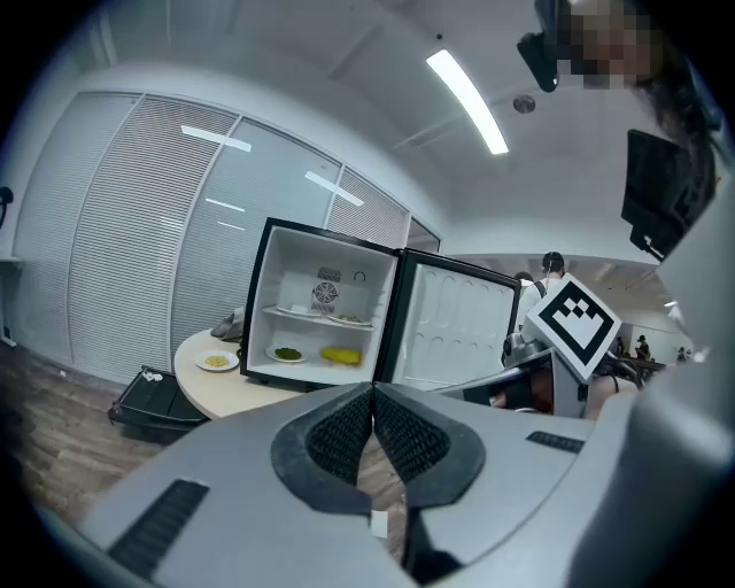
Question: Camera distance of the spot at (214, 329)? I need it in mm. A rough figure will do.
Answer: ~642 mm

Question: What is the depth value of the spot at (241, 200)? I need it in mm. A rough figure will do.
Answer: ~1101 mm

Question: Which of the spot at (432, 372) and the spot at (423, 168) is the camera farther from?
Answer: The spot at (423, 168)

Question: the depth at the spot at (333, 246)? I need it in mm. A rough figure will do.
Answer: ~504 mm

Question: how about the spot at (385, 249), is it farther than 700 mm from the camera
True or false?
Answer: False

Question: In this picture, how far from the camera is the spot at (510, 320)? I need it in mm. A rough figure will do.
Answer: ~453 mm

